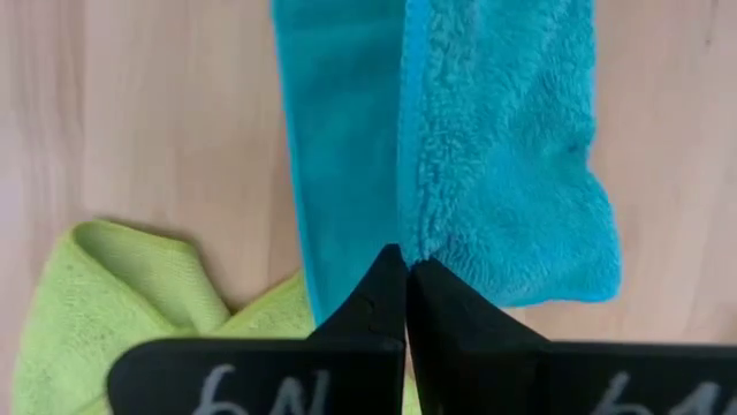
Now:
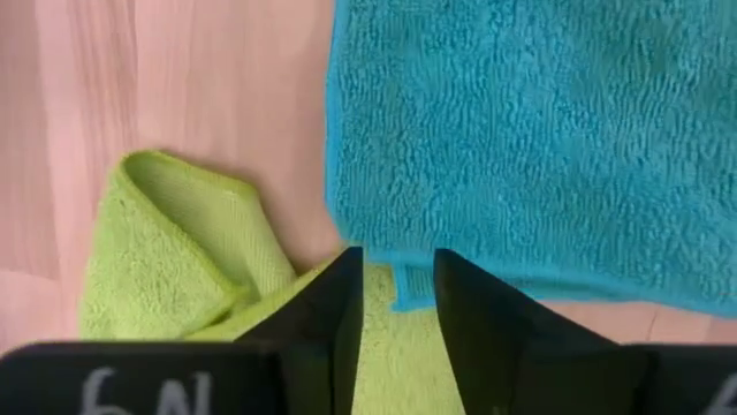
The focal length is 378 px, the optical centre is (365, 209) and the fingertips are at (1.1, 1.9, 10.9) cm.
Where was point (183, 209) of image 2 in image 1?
[128, 268]
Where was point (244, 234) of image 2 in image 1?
[184, 284]
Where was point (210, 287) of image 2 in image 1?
[154, 332]
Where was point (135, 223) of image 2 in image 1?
[81, 283]
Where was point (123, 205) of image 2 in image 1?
[71, 269]
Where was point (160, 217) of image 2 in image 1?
[107, 275]
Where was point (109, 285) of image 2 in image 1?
[51, 342]
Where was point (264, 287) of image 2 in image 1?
[203, 327]
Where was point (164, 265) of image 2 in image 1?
[109, 318]
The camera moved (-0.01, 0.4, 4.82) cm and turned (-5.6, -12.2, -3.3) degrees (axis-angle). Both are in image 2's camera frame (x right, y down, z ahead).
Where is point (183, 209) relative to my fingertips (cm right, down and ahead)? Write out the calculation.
In image 1: (128, 268)
Lens distortion: small
Without the rotation = (128, 268) rotated by (5.6, 12.2, 3.3) degrees = (228, 216)
Parallax in x = 228 - 183 = 45 px
Pixels from centre = 228 - 365 = -137 px
Depth = (focal length * move right - pixels from centre * move ahead) / parallax = (378 * (-0.01) - (-137) * 4.82) / 45 = (-3.78 - (-660.34)) / 45 = 656.56 / 45 = 14.6 cm
Right of the camera = (x - centre x) * depth / focal length = (183 - 365) * 14.6 / 378 = -7.0 cm
Down from the camera = (y - centre y) * depth / focal length = (209 - 209) * 14.6 / 378 = 0.0 cm
From the fingertips = (right, down, depth) - fingertips = (-7.0, 0.0, 14.6) - (1.1, 1.9, 10.9) = (-8.1, -1.9, 3.7) cm
Would closing now pinch that exact spot? no
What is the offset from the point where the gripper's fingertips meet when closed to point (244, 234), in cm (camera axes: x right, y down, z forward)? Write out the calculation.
In image 1: (184, 284)
Lens distortion: small
Without the rotation = (184, 284) rotated by (5.6, 12.2, 3.3) degrees = (274, 235)
Parallax in x = 274 - 244 = 30 px
Pixels from centre = 274 - 365 = -91 px
Depth = (focal length * move right - pixels from centre * move ahead) / parallax = (378 * (-0.01) - (-91) * 4.82) / 30 = (-3.78 - (-438.62)) / 30 = 434.84 / 30 = 14.5 cm
Right of the camera = (x - centre x) * depth / focal length = (244 - 365) * 14.5 / 378 = -4.6 cm
Down from the camera = (y - centre y) * depth / focal length = (234 - 209) * 14.5 / 378 = 1.0 cm
From the fingertips = (right, down, depth) - fingertips = (-4.6, 1.0, 14.5) - (1.1, 1.9, 10.9) = (-5.7, -0.9, 3.6) cm
Would closing now pinch that exact spot? no
